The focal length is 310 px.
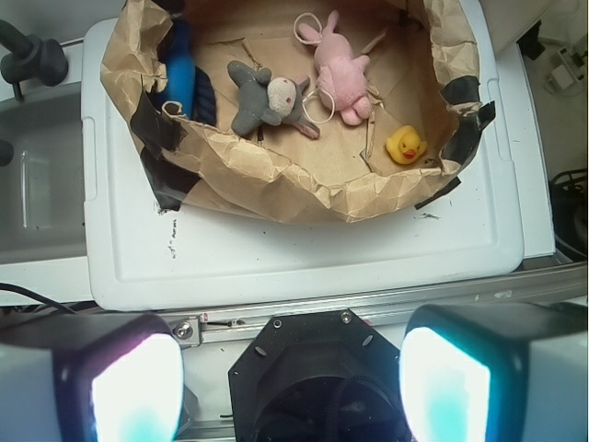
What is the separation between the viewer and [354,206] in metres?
0.188

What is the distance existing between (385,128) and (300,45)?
0.116 meters

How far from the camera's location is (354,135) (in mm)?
288

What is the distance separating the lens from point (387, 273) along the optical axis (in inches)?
10.97

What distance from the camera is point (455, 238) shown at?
0.282m

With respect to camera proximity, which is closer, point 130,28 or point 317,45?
point 130,28

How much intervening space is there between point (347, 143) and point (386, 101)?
0.186 feet

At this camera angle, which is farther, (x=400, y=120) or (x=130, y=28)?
(x=400, y=120)

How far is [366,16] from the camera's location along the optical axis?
0.282 meters

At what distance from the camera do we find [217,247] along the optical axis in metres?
0.280

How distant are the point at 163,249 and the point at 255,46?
0.213 m

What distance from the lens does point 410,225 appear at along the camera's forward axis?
0.925 ft

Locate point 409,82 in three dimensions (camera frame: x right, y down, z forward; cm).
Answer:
(12.6, -13.9, 28.7)

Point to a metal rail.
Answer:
(386, 304)

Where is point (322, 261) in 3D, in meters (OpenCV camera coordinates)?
(0.039, 0.033, 0.280)

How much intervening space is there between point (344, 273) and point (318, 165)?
10.3 centimetres

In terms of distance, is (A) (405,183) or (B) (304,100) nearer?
(A) (405,183)

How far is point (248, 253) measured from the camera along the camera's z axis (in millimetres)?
280
